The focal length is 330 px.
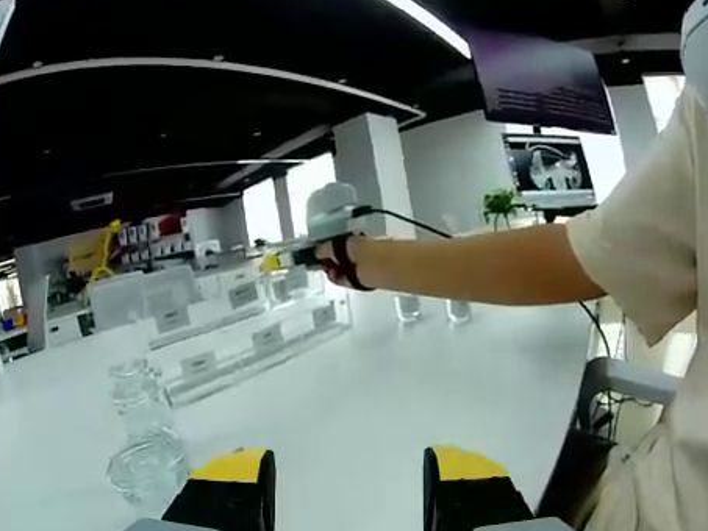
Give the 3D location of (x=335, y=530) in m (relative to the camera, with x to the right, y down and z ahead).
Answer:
(-0.010, 0.155, 0.148)

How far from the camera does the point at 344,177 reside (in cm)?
491.6

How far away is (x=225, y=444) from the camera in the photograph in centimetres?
24.9

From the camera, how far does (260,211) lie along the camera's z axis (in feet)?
17.894

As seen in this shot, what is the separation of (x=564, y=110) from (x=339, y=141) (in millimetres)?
4341

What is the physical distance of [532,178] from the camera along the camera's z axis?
0.922 metres

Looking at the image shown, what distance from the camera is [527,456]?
178 millimetres

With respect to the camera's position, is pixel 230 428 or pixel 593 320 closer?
pixel 230 428

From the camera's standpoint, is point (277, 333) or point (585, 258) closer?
point (585, 258)

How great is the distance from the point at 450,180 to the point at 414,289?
5.183 m

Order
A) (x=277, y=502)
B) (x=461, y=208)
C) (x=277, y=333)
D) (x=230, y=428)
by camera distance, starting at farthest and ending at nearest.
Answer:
(x=461, y=208) > (x=277, y=333) > (x=230, y=428) > (x=277, y=502)

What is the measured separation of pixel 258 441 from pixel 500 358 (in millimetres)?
272

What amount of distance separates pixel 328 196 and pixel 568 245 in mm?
300

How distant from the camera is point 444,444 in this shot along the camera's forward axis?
218 mm

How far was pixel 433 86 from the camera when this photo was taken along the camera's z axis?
13.382 feet

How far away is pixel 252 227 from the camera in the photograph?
5.471m

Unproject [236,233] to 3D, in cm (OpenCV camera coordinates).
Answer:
(-203.4, -57.8, 548.0)

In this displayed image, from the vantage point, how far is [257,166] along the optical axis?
17.563 ft

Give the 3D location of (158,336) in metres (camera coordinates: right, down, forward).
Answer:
(-0.255, 0.089, 0.369)

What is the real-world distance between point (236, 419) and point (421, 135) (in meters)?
5.768

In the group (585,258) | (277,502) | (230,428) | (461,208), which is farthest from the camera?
(461,208)

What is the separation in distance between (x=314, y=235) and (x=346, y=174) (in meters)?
4.636

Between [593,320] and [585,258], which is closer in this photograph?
[585,258]
